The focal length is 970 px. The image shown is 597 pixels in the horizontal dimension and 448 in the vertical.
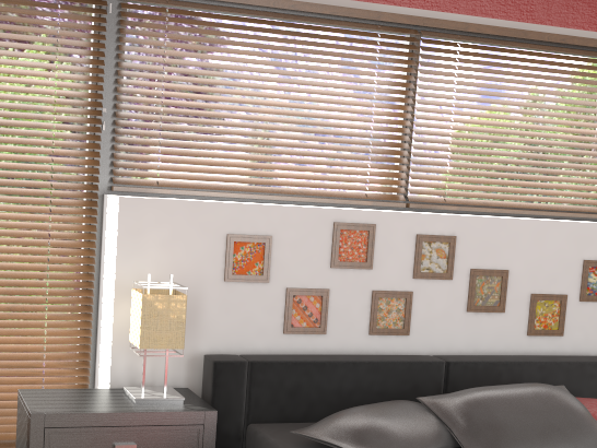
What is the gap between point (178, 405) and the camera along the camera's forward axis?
364cm

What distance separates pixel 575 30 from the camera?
4.79 meters

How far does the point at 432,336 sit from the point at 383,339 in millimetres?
250

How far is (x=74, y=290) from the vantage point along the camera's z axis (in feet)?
13.5

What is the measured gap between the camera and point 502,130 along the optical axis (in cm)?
487

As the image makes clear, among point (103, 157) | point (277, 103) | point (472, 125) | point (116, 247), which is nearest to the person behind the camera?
point (116, 247)

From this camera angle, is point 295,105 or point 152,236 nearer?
point 152,236

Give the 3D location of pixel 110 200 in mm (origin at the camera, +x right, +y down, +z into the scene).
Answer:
(-781, -99, 4009)

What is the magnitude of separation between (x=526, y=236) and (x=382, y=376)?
3.36ft

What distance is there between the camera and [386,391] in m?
4.18

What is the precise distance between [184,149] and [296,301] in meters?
0.84

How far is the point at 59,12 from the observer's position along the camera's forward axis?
4066 millimetres

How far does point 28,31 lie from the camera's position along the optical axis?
3.95m

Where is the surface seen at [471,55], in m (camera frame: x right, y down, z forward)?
(0.82, -0.80, 4.76)

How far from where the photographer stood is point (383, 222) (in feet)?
14.2

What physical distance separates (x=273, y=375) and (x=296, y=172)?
1.03 meters

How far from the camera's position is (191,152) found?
4.27 m

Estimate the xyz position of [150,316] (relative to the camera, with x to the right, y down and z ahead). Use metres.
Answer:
(-0.56, 0.35, 3.64)

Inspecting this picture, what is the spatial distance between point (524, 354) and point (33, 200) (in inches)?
93.9

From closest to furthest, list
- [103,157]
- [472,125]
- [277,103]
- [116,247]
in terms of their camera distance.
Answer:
[116,247] < [103,157] < [277,103] < [472,125]

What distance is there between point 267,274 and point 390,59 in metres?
1.22

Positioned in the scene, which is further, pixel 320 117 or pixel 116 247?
pixel 320 117

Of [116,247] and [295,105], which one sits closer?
[116,247]
